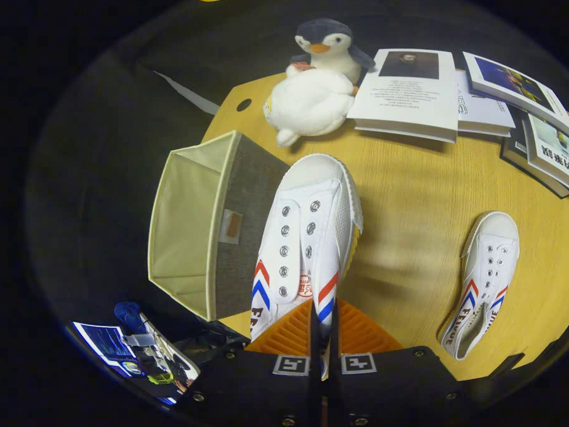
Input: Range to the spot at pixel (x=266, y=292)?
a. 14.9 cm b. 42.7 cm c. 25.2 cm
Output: a
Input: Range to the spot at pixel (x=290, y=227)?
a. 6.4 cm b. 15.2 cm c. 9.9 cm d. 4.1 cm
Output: b
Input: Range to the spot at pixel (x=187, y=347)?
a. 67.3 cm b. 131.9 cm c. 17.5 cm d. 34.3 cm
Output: b
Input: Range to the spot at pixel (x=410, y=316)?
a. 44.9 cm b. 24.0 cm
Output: b
